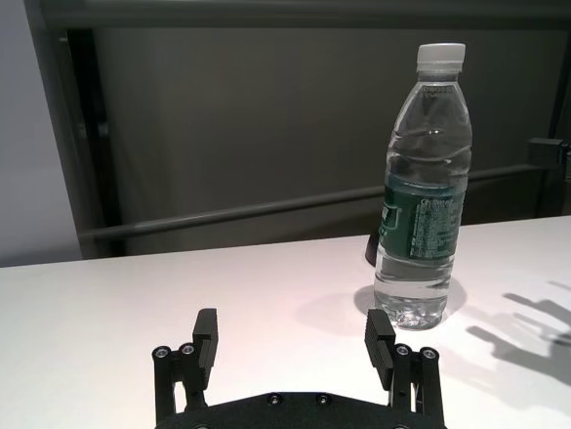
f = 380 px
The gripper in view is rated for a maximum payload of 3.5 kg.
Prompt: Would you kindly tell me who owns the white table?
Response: I can't tell from the photo

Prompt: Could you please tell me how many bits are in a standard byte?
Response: Eight bits

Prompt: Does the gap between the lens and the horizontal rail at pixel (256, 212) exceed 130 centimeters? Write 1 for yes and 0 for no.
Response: 0

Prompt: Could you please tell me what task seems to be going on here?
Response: Reaching for a water bottle

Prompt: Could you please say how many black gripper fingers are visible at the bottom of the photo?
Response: Two

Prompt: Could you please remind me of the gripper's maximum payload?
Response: The gripper's maximum payload is 3.5 kg.

